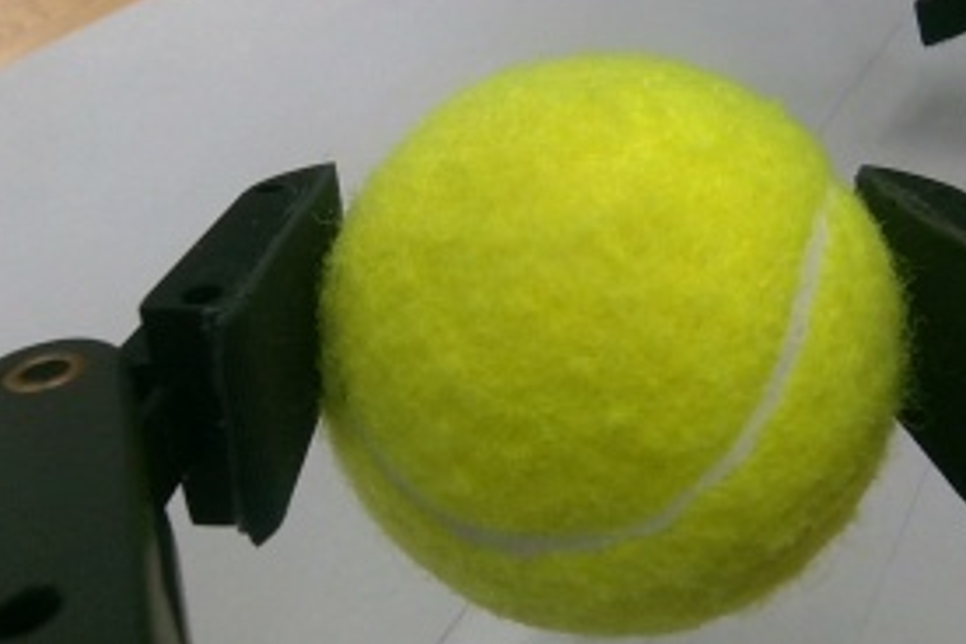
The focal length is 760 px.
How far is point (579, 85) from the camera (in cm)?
8.6
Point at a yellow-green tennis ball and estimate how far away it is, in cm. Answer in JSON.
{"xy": [614, 358], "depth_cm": 7.4}
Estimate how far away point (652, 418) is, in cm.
7.4
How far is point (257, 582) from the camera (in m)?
0.204
